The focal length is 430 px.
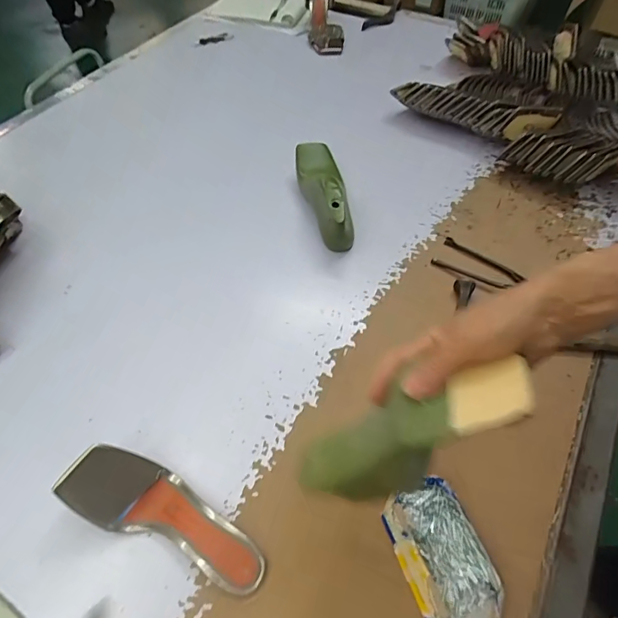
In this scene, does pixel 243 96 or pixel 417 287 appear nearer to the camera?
pixel 417 287

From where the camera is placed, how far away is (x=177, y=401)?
533 mm

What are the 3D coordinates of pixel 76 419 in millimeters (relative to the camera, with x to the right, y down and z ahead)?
(-277, 132, 509)

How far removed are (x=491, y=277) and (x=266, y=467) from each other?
1.334ft

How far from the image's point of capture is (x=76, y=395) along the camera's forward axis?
1.734 feet

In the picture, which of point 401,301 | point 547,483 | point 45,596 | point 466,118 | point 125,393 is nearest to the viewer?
point 45,596

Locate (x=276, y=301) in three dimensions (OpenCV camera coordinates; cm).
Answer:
(-4.9, -1.2, 63.5)

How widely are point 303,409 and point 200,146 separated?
0.90 metres

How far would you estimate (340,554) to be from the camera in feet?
1.45

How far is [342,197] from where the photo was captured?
0.62m

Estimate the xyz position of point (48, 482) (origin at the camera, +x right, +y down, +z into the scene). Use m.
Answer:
(-0.287, 0.191, 0.470)

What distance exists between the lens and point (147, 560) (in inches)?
16.85

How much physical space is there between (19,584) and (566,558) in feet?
1.77

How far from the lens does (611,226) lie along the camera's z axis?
66.2 centimetres

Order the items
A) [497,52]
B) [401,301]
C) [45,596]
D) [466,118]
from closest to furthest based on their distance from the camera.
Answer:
[45,596] → [401,301] → [466,118] → [497,52]

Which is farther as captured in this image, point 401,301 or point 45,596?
point 401,301

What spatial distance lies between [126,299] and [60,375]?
0.461 feet

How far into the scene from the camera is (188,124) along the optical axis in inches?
45.11

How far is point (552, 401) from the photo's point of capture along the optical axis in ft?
1.69

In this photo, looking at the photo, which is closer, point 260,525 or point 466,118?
point 260,525

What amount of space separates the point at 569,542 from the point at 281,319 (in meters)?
0.41

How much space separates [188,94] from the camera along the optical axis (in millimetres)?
1140

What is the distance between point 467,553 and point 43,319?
0.60m
